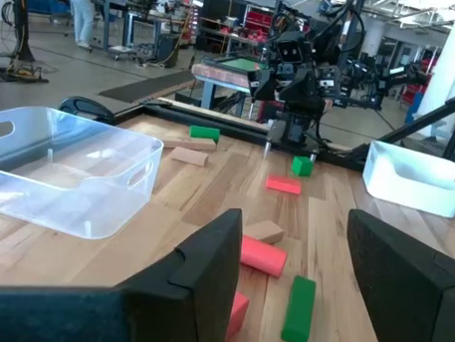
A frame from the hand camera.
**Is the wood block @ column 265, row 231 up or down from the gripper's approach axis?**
down

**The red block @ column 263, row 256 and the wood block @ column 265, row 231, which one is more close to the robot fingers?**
red block

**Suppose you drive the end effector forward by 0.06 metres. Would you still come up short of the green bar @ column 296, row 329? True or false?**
true

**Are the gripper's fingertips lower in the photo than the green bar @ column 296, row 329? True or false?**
false

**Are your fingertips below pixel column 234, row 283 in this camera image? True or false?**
false

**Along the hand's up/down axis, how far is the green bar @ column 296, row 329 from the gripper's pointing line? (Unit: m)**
0.174 down

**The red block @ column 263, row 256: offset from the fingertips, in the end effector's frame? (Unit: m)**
0.019 left / 0.154 down / 0.203 forward

